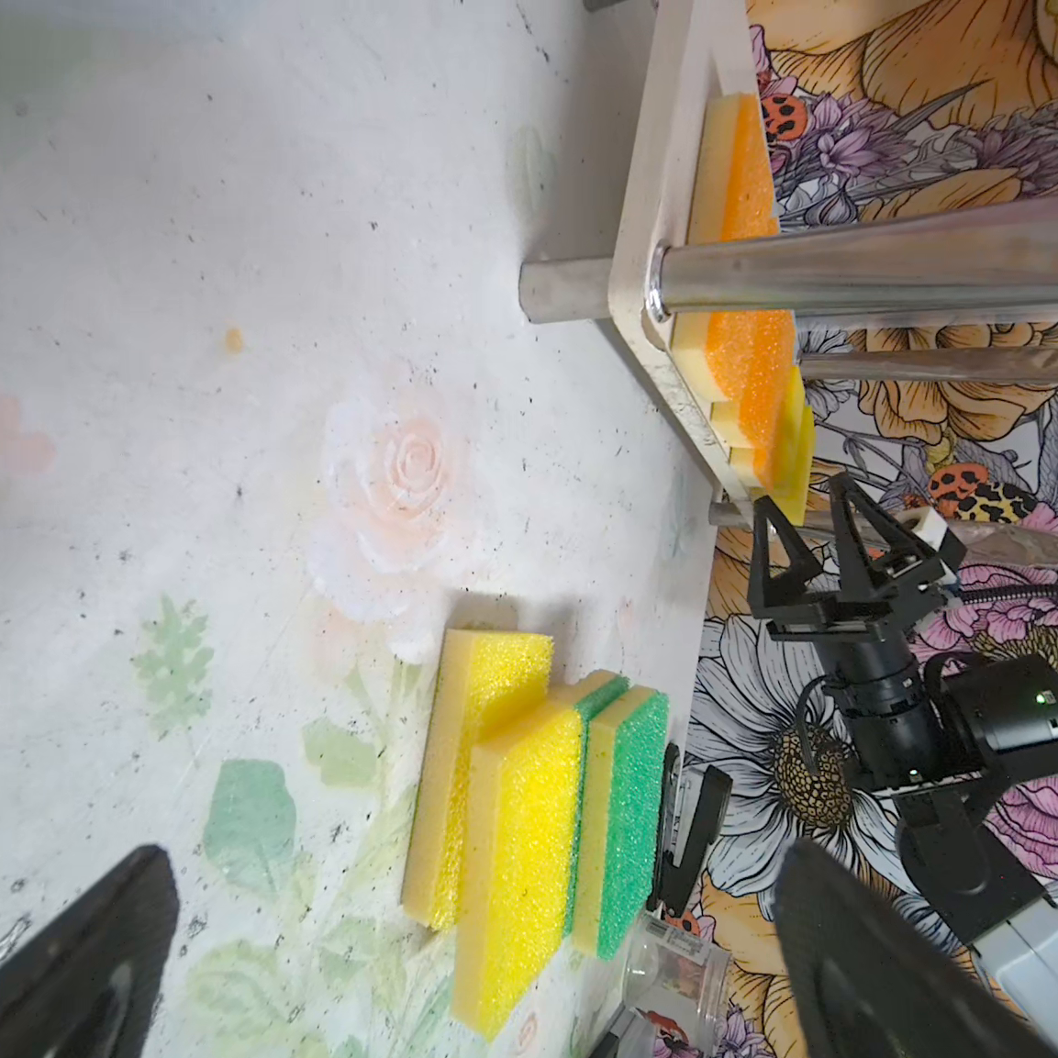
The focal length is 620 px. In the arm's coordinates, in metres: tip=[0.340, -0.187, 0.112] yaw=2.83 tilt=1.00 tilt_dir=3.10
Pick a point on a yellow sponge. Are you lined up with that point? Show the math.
Yellow sponge: pixel (493, 678)
Going straight down, the gripper lands at: (124, 690)
Offset right in the picture ~ 0.138 m
Offset up in the picture ~ -0.048 m
Picture right, in the arm's axes = (cos(yaw), sin(yaw)) = (cos(2.83), sin(2.83)) = (-0.952, 0.307)
Picture up, in the arm's axes = (-sin(yaw), cos(yaw)) = (-0.307, -0.952)
Move = offset right * picture right + offset up * picture up = 0.138 * (-0.952, 0.307) + (-0.048) * (-0.307, -0.952) = (-0.117, 0.088) m
Target = tip + move = (0.340, -0.187) + (-0.117, 0.088) = (0.223, -0.099) m
Distance to move = sqrt((-0.117)**2 + 0.088**2) = 0.146 m
Lined up (within 0.02 m)? 0.146 >= 0.02, so no
